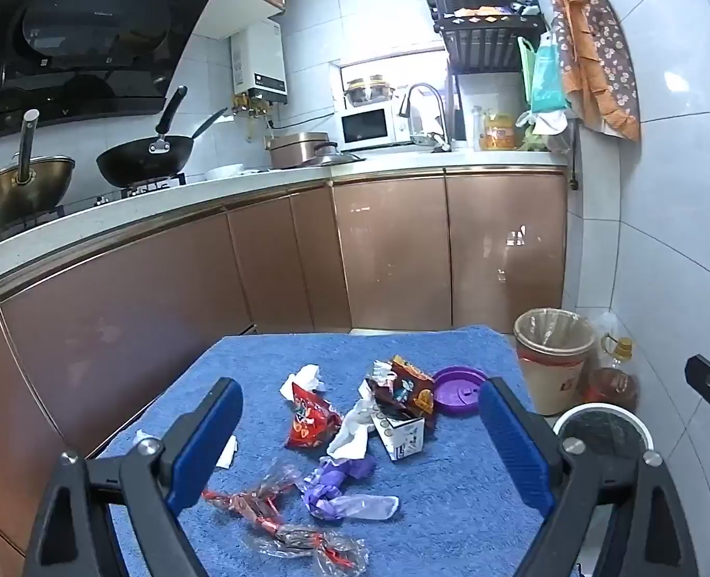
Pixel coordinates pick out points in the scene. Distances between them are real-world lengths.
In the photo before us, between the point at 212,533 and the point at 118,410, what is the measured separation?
0.35 metres

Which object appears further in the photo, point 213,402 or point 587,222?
point 587,222

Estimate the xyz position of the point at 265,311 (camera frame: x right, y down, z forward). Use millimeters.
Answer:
(-252, 63, 867)

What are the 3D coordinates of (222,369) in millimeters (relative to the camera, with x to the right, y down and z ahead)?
(-245, 149, 538)

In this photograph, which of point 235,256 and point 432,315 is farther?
point 432,315

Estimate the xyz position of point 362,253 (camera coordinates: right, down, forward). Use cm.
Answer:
(3.0, -14.1, 128.7)

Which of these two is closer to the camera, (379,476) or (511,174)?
(379,476)

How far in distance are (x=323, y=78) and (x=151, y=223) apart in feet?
5.08

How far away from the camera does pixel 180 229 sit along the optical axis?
23.06 inches

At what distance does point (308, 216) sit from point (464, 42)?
0.95 m

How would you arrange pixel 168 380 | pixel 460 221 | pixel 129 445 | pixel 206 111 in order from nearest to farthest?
1. pixel 129 445
2. pixel 168 380
3. pixel 460 221
4. pixel 206 111

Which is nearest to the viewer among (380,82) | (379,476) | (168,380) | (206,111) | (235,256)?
(379,476)

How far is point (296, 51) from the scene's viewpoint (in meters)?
1.54

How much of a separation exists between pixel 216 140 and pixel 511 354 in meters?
1.50

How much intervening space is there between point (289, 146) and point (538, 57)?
1.21 meters

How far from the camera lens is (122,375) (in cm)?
45.0

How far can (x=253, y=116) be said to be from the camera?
4.988ft

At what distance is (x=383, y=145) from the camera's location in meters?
1.58

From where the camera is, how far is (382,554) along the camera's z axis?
20.6 centimetres

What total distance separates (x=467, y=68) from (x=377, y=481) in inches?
67.03

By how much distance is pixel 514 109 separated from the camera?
1.28m

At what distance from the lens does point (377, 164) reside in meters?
1.13

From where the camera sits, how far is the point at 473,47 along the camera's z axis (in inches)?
38.77
